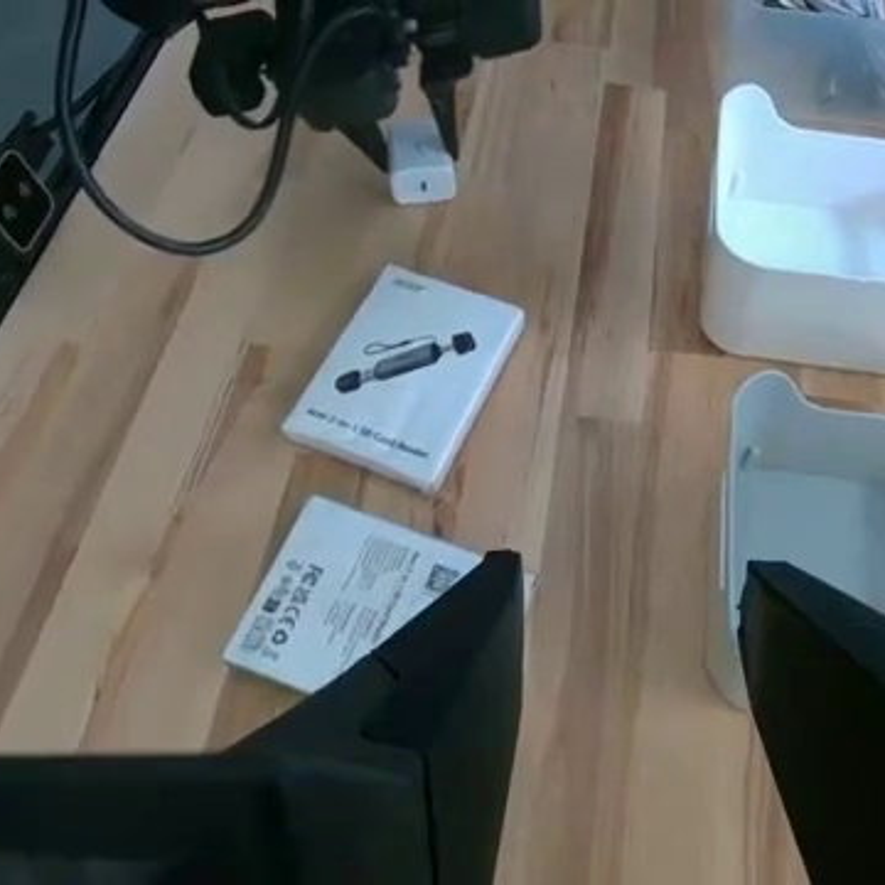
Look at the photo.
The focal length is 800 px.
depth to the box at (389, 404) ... 403 millimetres
